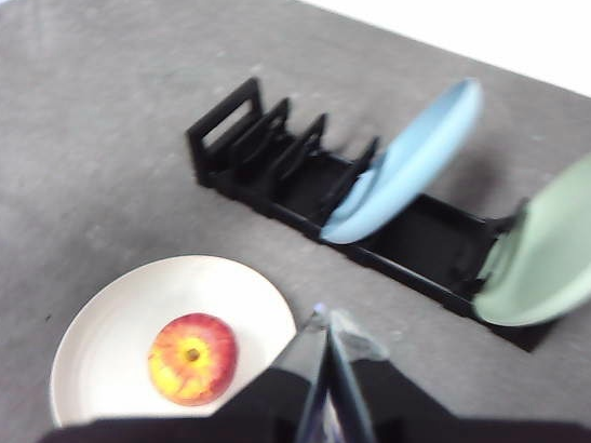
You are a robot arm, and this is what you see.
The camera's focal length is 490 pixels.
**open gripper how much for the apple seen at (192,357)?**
My estimate is 6.6 centimetres.

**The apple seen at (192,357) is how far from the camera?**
It's roughly 37.7 centimetres from the lens.

